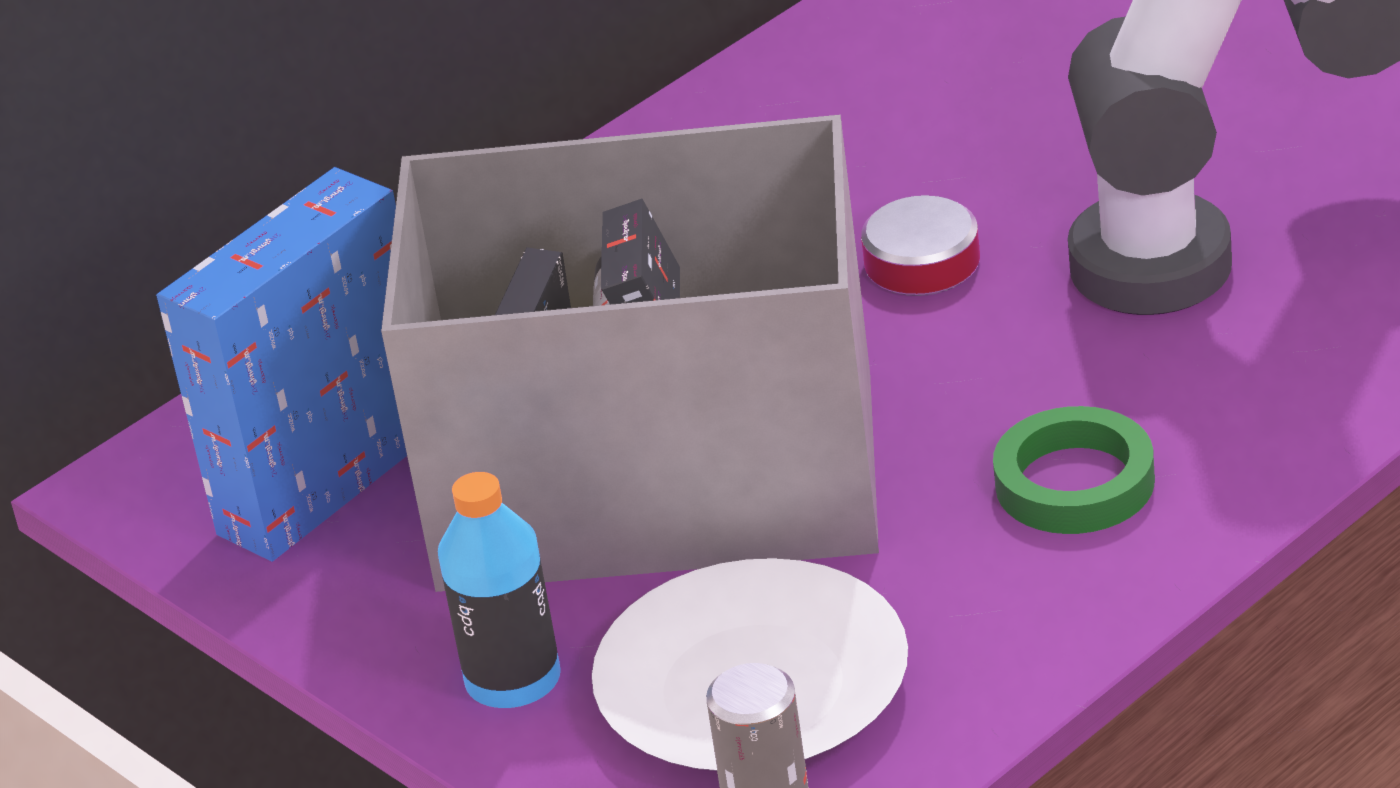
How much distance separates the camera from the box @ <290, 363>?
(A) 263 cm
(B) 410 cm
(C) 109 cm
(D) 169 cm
A

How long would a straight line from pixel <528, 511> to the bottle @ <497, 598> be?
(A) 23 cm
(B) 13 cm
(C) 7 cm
B

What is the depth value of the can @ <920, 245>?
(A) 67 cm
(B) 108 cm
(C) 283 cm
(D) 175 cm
C

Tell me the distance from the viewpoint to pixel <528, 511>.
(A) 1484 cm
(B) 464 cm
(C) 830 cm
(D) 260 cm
D

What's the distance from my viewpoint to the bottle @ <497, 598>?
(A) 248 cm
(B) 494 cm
A

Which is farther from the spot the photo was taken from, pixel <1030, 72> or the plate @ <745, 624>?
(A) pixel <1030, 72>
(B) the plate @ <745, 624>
A

